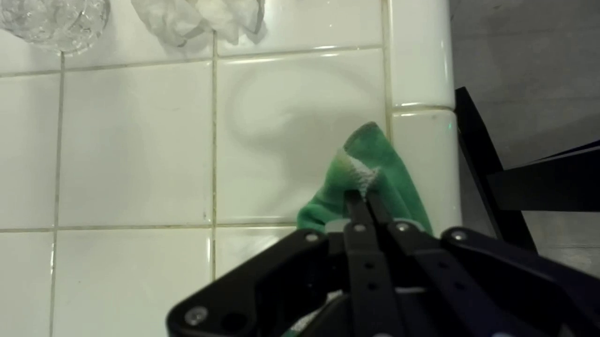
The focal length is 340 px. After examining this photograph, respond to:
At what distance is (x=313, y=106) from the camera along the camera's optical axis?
224 millimetres

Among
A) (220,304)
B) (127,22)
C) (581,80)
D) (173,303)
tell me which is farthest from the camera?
(581,80)

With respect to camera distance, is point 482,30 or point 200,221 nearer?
point 200,221

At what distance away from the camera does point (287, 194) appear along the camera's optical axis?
0.220 m

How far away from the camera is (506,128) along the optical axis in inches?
42.45

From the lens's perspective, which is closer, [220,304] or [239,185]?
[220,304]

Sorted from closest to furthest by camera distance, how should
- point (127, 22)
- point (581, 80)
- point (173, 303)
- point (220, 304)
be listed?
point (220, 304)
point (173, 303)
point (127, 22)
point (581, 80)

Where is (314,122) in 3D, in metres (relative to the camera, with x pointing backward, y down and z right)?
(-0.222, -0.031, 0.008)

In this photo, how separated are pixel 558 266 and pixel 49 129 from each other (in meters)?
0.302

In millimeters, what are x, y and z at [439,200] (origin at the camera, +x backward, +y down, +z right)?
(-207, 18, 82)

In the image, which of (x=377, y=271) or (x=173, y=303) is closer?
(x=377, y=271)

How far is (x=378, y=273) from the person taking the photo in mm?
94

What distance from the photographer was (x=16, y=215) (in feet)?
0.802

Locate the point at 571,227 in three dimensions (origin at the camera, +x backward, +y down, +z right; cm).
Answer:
(-100.1, 16.5, 78.1)

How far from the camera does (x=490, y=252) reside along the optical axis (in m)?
0.110

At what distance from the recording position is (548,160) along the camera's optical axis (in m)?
0.671

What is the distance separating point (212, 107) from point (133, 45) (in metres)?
0.076

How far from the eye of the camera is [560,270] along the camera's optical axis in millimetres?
101

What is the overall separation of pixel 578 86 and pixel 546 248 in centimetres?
50.5

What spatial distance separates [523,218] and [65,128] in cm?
106.3

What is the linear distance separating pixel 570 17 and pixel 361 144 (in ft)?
4.165

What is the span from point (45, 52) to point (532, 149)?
1209mm

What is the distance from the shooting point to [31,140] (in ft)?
0.816
